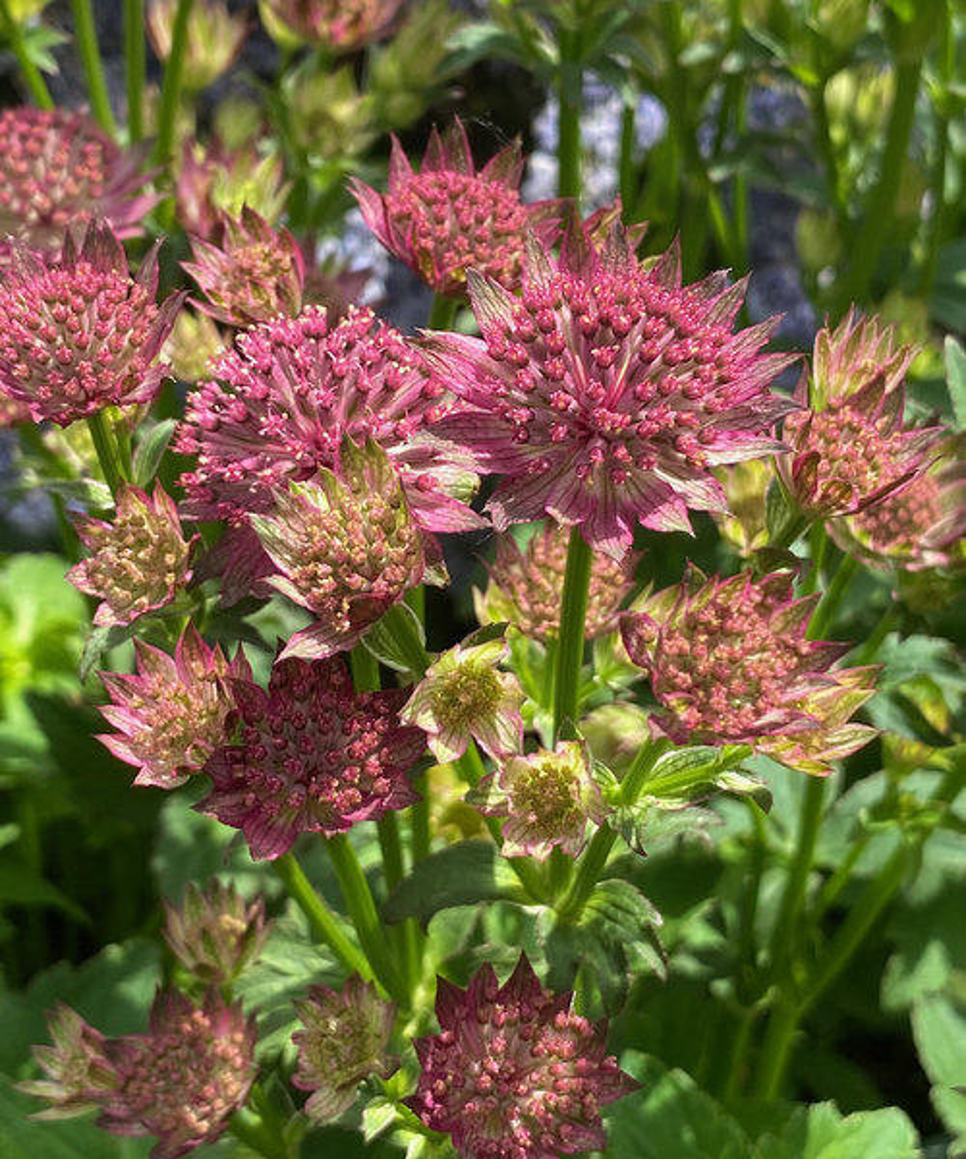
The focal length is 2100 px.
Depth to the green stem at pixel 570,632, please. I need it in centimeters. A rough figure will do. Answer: 20cm
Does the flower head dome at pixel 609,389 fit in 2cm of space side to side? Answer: Nope
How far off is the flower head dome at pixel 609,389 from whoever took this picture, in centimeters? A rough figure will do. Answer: 19cm
